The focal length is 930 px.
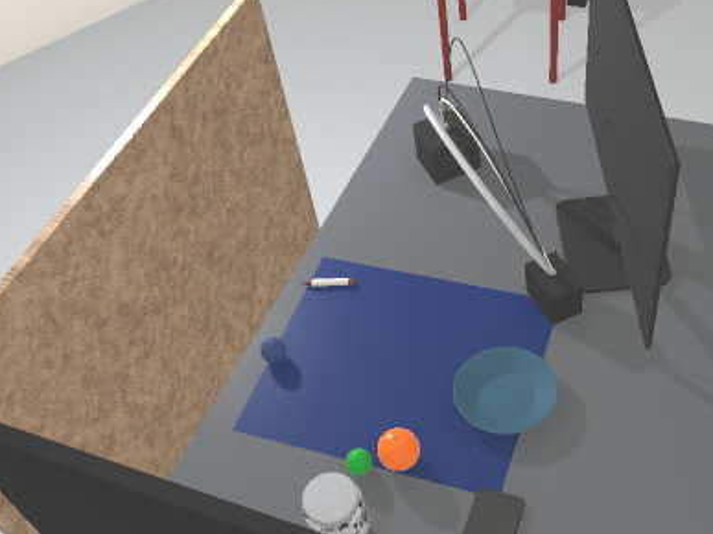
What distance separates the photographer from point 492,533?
4.164ft

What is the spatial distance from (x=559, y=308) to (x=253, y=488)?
21.99 inches

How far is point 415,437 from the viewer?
1354mm

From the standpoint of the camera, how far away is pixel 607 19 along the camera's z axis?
56.48 inches

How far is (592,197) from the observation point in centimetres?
166.9

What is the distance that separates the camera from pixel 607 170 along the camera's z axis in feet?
5.090

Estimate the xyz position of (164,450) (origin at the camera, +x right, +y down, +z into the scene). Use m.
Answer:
(-0.427, 0.409, 2.060)

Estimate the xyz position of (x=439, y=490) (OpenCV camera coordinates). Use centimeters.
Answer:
(12.1, 32.8, 133.6)

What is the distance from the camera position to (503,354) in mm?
1457

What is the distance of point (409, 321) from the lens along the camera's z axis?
5.103ft

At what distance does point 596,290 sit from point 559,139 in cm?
39.4

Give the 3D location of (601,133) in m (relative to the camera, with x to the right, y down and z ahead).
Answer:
(0.417, -0.226, 1.576)

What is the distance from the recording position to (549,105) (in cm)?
186.9

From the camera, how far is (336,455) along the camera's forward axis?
4.600 feet

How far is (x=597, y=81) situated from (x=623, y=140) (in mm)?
226
